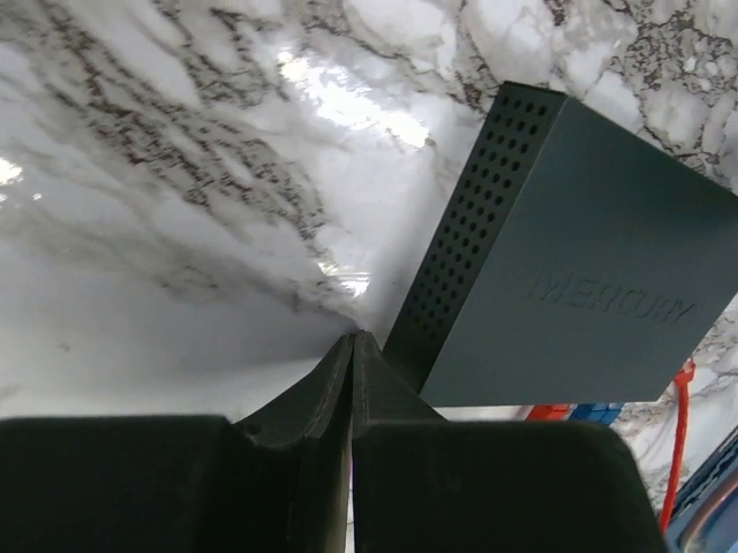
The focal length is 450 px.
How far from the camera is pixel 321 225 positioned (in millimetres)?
127

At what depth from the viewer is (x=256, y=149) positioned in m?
0.11

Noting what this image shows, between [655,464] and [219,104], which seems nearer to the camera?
[219,104]

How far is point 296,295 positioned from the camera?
0.13 metres

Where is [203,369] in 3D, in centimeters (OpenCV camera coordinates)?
(-5.0, 2.6, 13.3)

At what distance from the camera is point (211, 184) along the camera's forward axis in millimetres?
109

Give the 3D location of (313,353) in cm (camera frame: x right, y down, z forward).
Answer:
(-1.9, 2.3, 14.8)

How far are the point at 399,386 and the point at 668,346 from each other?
16.4 cm

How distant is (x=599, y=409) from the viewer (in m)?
0.22

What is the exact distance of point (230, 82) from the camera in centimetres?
10.0

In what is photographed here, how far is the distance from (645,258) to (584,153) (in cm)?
6.0

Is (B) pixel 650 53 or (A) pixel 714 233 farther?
(A) pixel 714 233

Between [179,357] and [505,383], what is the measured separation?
10.7cm

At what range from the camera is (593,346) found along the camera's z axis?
17.2cm

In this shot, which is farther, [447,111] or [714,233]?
[714,233]

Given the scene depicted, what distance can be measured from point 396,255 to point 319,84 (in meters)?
0.06

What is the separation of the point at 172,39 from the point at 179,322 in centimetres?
6.9

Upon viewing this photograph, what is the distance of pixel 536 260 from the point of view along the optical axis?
13.4 cm

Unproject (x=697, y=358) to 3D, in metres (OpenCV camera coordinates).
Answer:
(0.208, 0.049, 0.286)

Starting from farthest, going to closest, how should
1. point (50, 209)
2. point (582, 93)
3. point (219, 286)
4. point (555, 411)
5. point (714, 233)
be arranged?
point (555, 411) > point (714, 233) > point (582, 93) > point (219, 286) > point (50, 209)

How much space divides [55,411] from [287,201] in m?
0.08

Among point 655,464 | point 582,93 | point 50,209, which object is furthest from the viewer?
point 655,464

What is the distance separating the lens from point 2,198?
9.2cm
